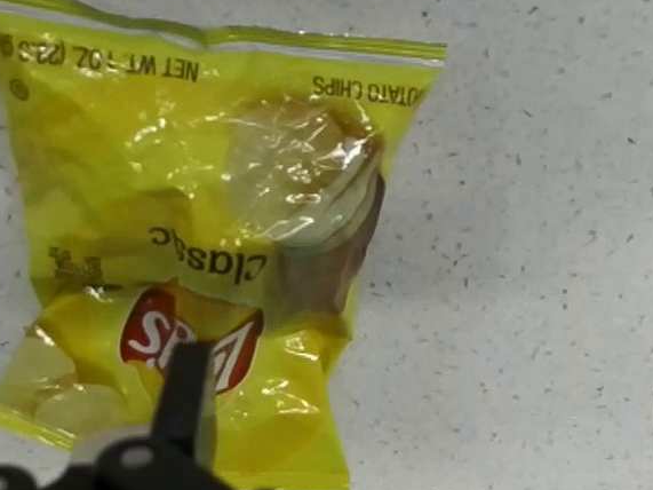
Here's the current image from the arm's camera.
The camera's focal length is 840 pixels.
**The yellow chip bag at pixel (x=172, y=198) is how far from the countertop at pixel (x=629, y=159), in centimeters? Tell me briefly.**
14.9 cm or so.

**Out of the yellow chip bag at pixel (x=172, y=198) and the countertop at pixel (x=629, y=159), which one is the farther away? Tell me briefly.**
The countertop, I'd say.

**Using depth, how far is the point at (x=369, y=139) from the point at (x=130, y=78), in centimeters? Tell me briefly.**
Best guess: 6.9 cm.

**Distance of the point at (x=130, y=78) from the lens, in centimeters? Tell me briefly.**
Around 22.8 cm.

